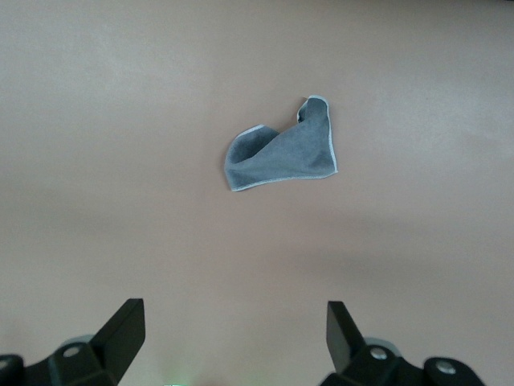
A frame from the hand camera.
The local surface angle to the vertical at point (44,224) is 90°.
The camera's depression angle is 78°.
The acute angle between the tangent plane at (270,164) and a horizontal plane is 45°.
